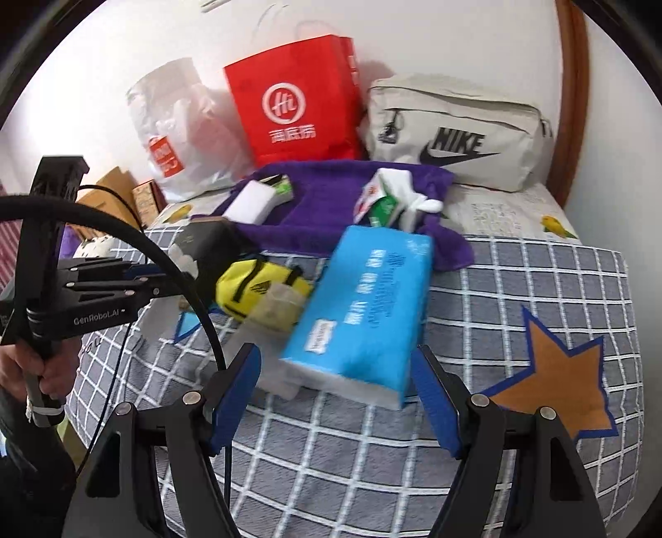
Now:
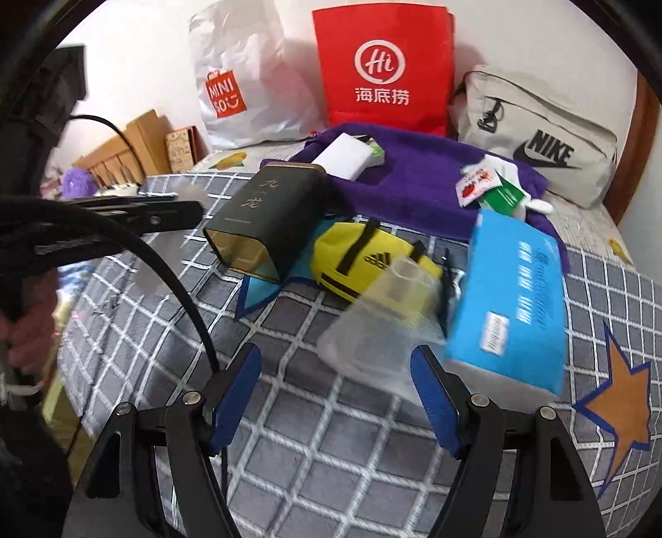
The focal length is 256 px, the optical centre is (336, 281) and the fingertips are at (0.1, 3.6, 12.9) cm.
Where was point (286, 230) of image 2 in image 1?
[200, 275]
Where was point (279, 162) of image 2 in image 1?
[201, 217]
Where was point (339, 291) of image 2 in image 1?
[237, 315]
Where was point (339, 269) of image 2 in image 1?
[234, 299]
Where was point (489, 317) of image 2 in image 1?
[317, 324]
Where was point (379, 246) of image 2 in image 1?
[264, 276]
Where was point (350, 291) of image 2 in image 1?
[242, 314]
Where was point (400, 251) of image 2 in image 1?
[279, 277]
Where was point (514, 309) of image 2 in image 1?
[345, 314]
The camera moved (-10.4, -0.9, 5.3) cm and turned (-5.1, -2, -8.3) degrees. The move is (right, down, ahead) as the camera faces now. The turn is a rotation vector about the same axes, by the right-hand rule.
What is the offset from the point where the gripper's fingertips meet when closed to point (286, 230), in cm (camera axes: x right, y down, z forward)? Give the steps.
In image 1: (200, 275)
Lens distortion: too large to triangulate
Estimated depth ≈ 21.7 cm
Right of the camera = (x - centre x) · depth / focal length = (286 - 336) · 21.7 / 256 = -4.2 cm
Down from the camera = (y - centre y) · depth / focal length = (230 - 281) · 21.7 / 256 = -4.3 cm
Offset = (right, down, depth) - fingertips = (-4.2, -4.3, 21.7) - (0.1, 3.6, 12.9) = (-4.3, -7.9, 8.8) cm
Is that point where the fingertips would close? no
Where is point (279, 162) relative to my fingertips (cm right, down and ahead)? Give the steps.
In image 1: (201, 217)
Lens distortion: too large to triangulate
Estimated depth ≈ 26.7 cm
Right of the camera ≈ -6.5 cm
Down from the camera ≈ -13.8 cm
Offset = (right, down, depth) - fingertips = (-6.5, -13.8, 26.7) - (0.1, 3.6, 12.9) = (-6.6, -17.4, 13.8) cm
Is that point where the fingertips would close? no
